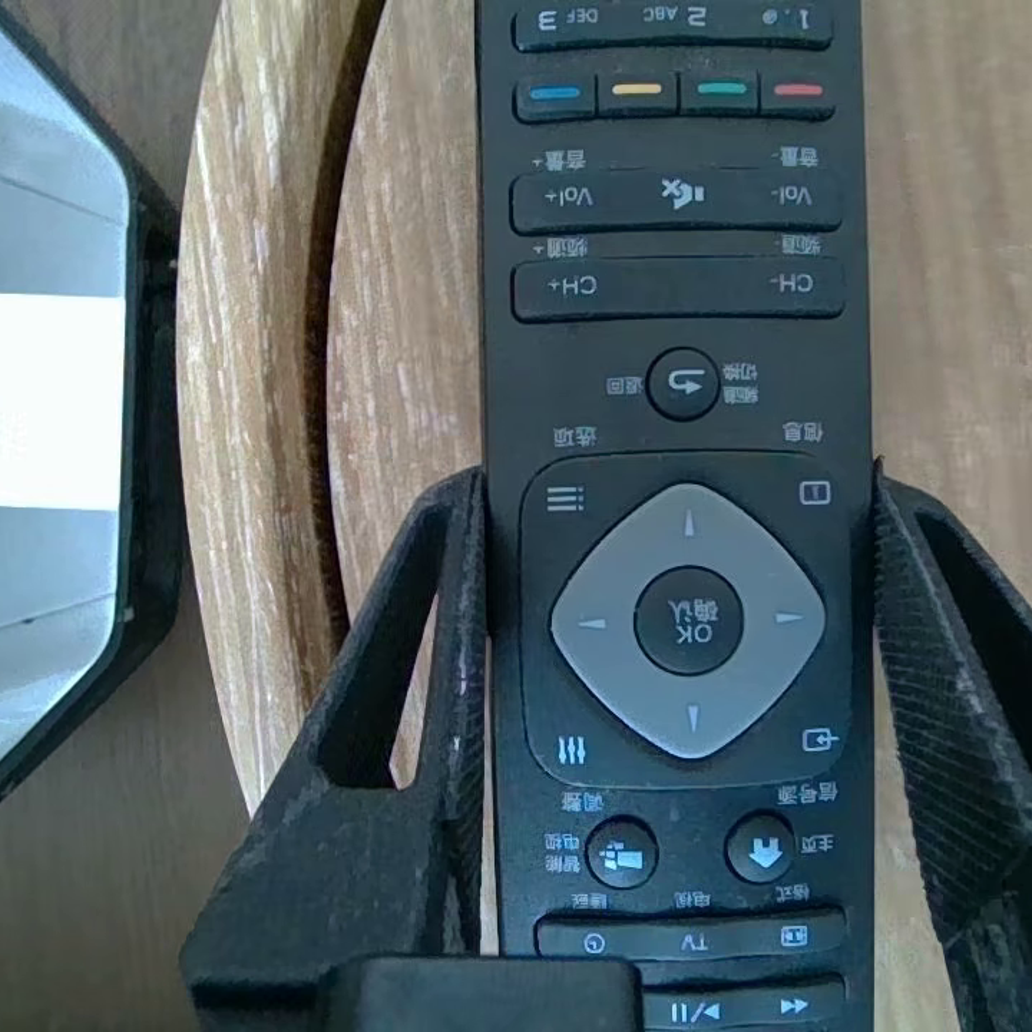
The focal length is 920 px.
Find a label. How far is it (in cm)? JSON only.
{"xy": [25, 349], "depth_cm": 45.1}
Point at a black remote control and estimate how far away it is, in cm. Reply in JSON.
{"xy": [674, 267], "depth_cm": 12.2}
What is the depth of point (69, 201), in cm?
45.3
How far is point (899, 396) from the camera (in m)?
0.157
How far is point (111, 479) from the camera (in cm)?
45.9
